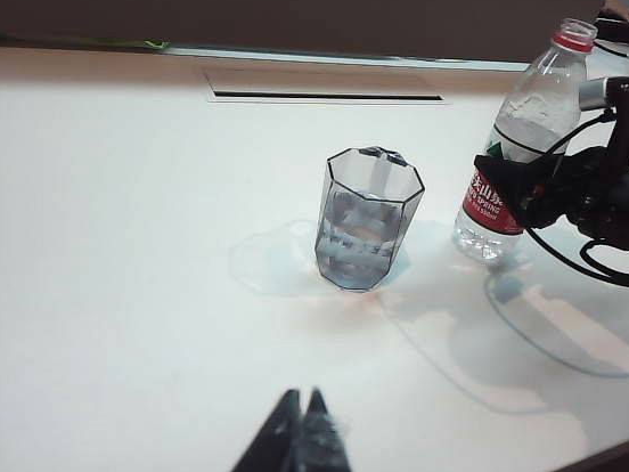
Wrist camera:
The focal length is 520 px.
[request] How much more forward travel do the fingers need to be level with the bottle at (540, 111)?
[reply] 35.6 centimeters.
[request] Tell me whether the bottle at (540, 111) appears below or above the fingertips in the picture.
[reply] Above.
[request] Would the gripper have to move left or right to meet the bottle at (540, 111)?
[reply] Right.
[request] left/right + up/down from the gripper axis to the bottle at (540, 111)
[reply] Right 16.3 centimeters, down 6.4 centimeters.
